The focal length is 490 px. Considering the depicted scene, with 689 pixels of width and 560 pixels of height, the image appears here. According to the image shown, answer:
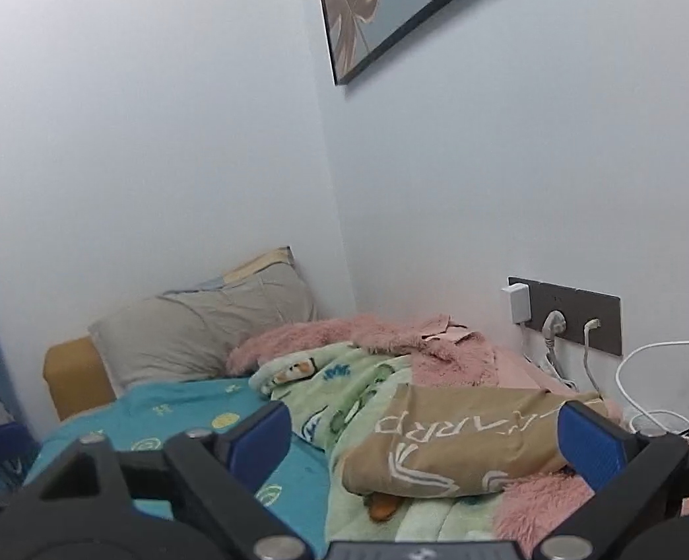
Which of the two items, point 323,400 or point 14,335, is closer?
point 323,400

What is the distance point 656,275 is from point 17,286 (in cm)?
174.6

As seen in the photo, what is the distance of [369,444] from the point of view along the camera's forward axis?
45.7cm

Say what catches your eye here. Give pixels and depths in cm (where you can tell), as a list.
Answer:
- green cartoon blanket [351,404]
- grey pillow [206,331]: 138.5 cm
- wall socket strip [569,315]: 66.5 cm
- teal sheet [179,411]: 116.7 cm
- folded tan garment [463,444]: 40.9 cm

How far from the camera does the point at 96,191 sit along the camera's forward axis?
145.4 centimetres

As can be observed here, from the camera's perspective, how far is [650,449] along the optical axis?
0.07m

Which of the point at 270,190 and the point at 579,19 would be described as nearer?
the point at 579,19

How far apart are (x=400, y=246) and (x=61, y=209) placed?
1117 mm

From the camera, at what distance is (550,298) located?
0.70 meters

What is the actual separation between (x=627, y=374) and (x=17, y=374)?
1.77 m

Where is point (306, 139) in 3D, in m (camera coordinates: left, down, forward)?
(0.139, -0.481, 1.639)

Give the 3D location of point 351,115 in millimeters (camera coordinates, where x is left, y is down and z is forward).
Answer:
(-10, -468, 1351)

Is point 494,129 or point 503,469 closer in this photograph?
point 503,469

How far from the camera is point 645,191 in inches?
19.24

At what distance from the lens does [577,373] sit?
671 millimetres

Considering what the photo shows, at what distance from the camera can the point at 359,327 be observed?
3.551 feet

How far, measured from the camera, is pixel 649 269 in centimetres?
51.1

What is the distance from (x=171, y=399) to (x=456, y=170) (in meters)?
0.91
